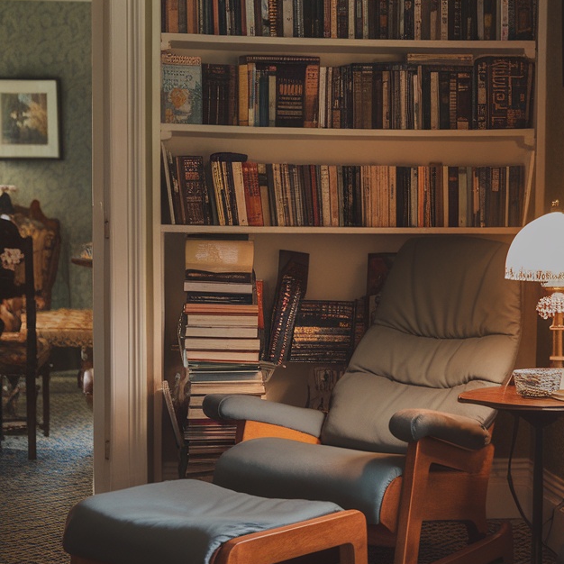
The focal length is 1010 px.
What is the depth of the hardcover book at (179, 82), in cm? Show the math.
Edge pixels: (180, 53), (180, 124)
Actual size ≈ 24.7 cm
Size in pixels = 124 - 53 = 71 px
Distance = focal length * actual size / size in pixels = 1010 * 24.7 / 71 = 351.4 cm
